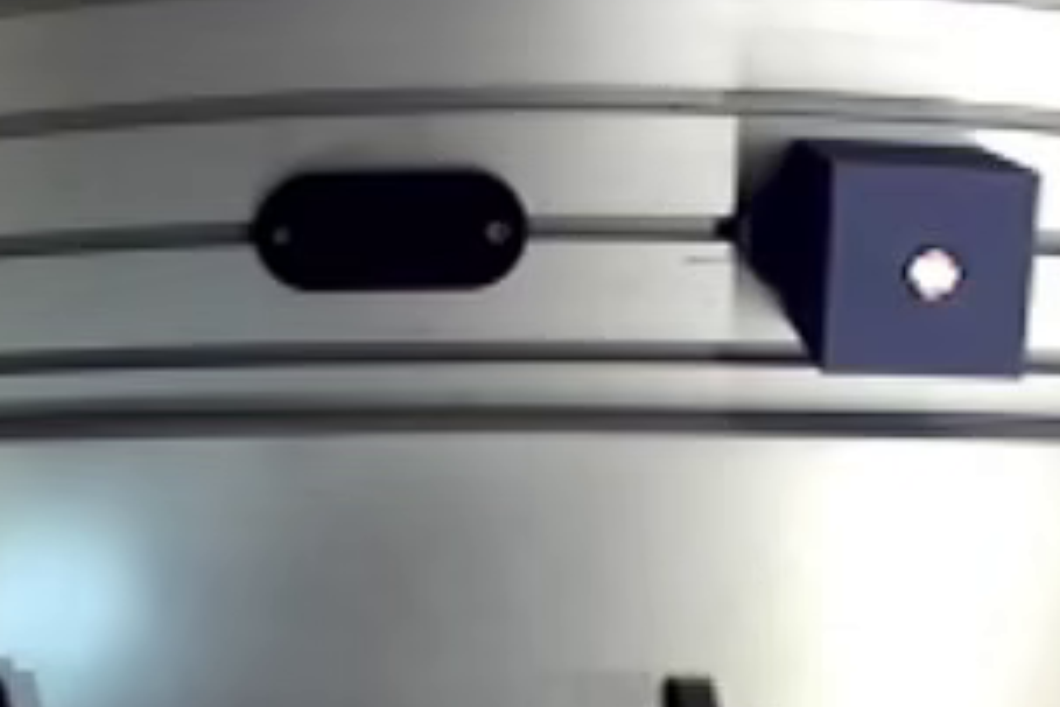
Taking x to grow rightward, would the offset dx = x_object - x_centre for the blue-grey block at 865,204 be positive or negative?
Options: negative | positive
positive
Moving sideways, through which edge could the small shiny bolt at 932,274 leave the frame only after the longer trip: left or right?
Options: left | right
left
